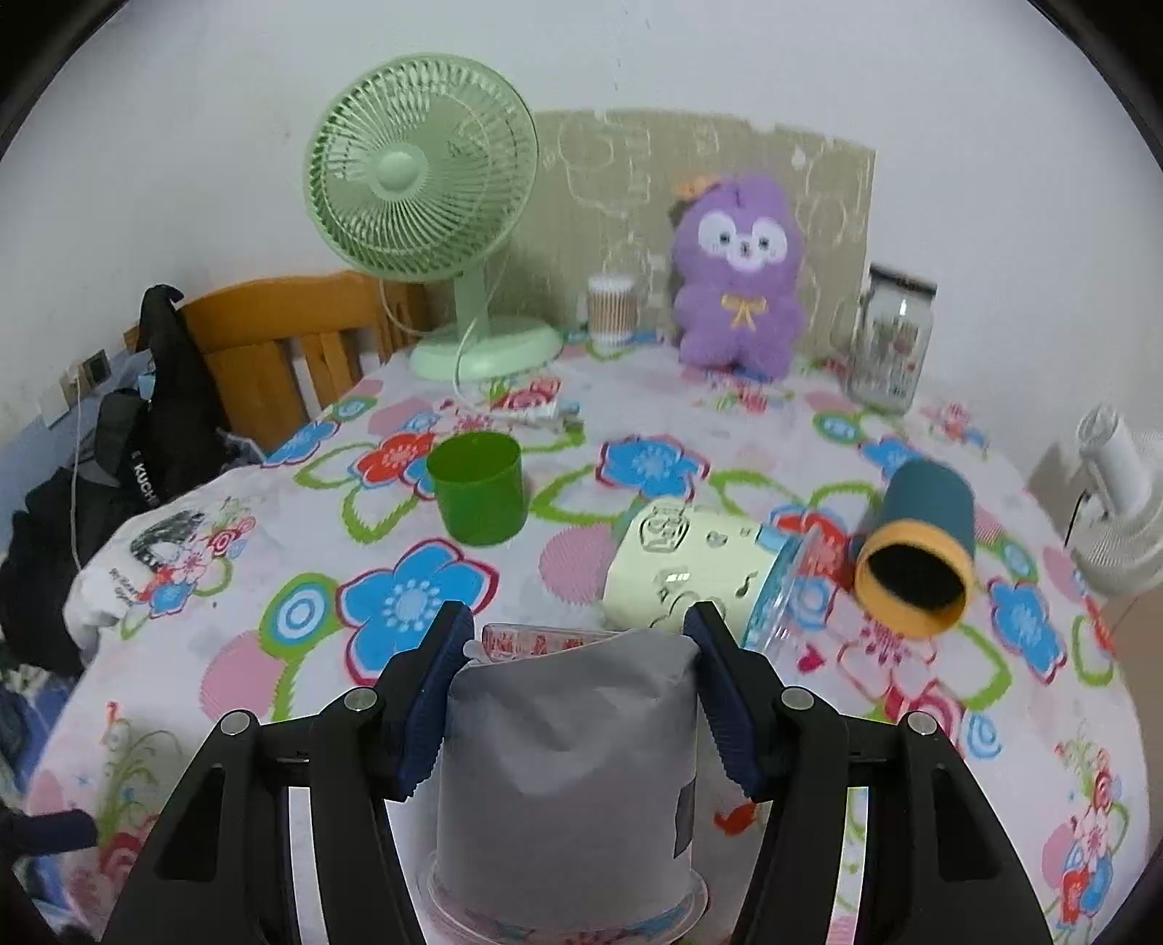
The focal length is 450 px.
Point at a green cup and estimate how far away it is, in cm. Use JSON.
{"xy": [478, 493], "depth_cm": 22.2}
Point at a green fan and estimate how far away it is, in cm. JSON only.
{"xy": [421, 162], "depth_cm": 25.9}
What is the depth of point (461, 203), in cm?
29.2
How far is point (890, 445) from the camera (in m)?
0.322
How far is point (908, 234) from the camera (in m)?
0.357
